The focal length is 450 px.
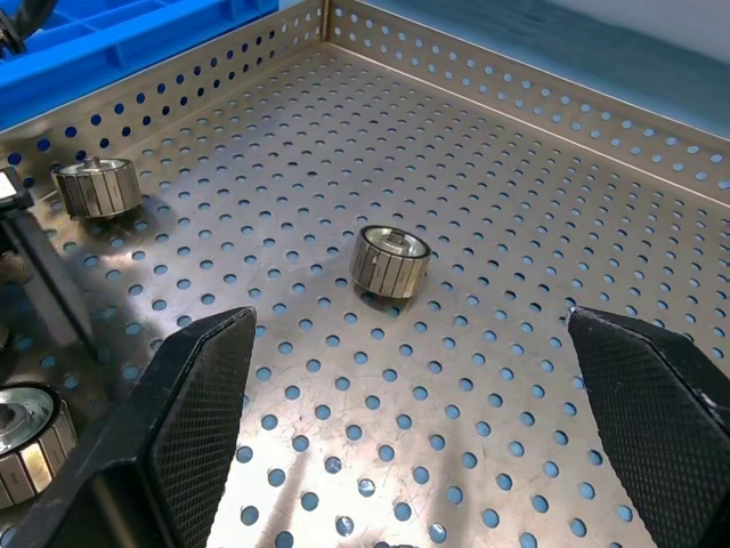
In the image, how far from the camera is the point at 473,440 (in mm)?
189

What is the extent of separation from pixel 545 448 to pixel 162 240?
20.9 centimetres

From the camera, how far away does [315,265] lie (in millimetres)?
236

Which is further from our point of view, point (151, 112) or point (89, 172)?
point (151, 112)

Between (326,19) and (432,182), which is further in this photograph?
(326,19)

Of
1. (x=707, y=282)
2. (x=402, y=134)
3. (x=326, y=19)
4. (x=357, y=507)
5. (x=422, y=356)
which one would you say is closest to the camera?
(x=357, y=507)

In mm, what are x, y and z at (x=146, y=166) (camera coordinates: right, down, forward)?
(-125, -65, 266)

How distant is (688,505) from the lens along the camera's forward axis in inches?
2.50

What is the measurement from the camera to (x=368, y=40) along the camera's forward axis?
0.38 metres

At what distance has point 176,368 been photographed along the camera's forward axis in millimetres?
68

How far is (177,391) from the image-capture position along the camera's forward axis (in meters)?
0.06

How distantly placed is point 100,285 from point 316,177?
5.27 inches

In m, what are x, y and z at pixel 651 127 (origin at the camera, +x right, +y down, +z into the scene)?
(0.210, -0.106, 0.316)

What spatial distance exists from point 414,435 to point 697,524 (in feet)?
0.43

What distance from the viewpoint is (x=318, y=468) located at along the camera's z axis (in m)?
0.17

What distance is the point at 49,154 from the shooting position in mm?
231

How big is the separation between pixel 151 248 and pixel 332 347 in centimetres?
10.8

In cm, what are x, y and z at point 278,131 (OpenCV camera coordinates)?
(-5.3, -9.6, 30.2)

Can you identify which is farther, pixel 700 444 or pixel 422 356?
pixel 422 356

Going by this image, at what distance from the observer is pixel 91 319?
20.2 centimetres

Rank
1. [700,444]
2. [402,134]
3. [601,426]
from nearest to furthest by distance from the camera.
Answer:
[700,444] < [601,426] < [402,134]

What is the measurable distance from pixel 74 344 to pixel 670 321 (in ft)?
0.97

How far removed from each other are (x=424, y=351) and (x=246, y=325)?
13.3cm
